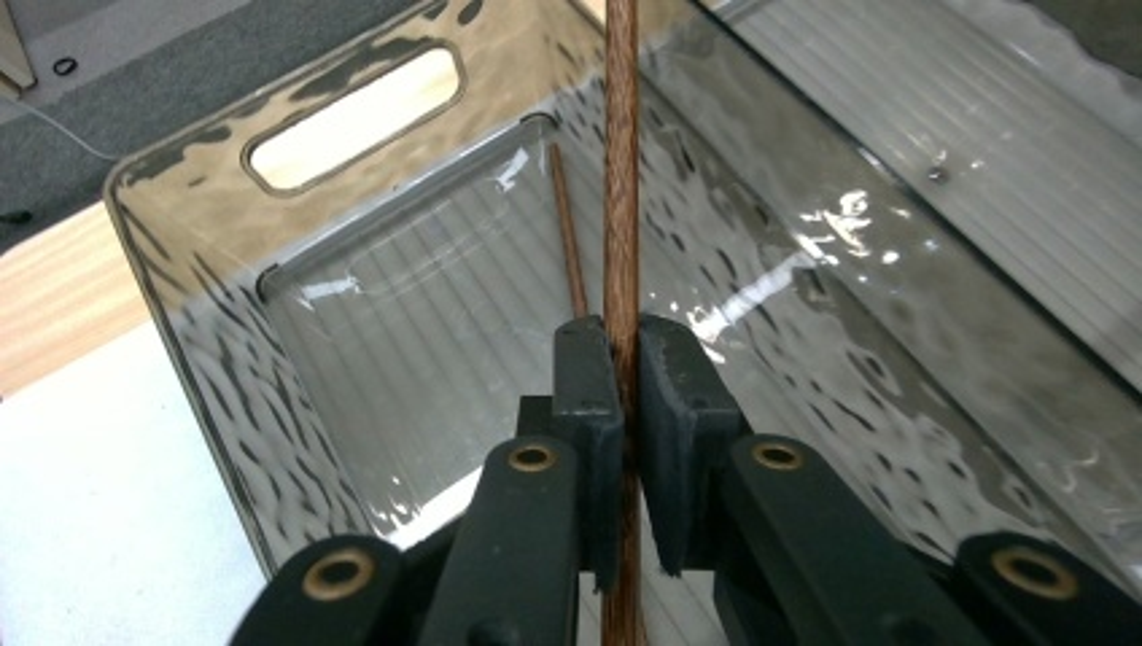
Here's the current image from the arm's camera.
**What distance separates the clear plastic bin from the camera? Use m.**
0.234

